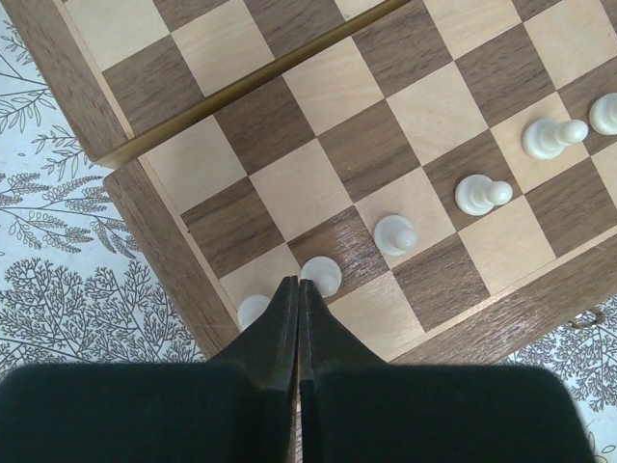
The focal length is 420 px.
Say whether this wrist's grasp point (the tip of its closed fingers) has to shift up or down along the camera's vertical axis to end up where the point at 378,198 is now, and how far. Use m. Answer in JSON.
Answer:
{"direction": "up", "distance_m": 0.033}

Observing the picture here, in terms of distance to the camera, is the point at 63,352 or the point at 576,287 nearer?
the point at 576,287

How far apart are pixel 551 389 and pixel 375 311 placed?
13.6 cm

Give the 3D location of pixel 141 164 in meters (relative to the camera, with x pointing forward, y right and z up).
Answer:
(0.161, -0.065, 0.026)

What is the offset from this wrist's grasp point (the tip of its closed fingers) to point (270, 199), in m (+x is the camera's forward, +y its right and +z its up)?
(0.014, -0.012, 0.033)

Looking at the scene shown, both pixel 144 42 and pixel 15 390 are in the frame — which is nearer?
pixel 15 390

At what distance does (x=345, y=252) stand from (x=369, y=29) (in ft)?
0.284

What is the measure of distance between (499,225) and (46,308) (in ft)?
0.665

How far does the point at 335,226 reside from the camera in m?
0.164

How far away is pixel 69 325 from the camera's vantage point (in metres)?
0.190

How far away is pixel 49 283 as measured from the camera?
0.189 metres

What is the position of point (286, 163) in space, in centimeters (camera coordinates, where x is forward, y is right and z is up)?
(16.2, -0.8, 2.6)

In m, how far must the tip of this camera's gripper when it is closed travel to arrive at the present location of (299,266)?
0.017

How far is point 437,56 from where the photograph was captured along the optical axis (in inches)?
6.34

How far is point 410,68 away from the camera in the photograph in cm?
16.1

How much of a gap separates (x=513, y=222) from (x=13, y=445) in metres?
0.172

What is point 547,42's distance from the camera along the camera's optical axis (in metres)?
0.162

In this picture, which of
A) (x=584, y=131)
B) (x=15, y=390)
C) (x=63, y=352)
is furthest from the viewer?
(x=63, y=352)

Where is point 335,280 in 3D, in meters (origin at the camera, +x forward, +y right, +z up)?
(0.161, 0.010, -0.019)

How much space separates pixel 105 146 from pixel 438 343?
0.154 metres

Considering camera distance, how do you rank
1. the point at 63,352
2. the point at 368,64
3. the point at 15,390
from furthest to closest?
the point at 63,352 → the point at 368,64 → the point at 15,390

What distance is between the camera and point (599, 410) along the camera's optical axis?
0.195 meters

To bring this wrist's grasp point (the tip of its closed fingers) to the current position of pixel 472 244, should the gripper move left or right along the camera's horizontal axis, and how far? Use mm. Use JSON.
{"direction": "right", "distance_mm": 68}

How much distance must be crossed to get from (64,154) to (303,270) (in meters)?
0.122

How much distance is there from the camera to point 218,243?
163 millimetres

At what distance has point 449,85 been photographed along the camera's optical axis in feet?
0.531

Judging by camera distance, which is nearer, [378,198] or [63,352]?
[378,198]
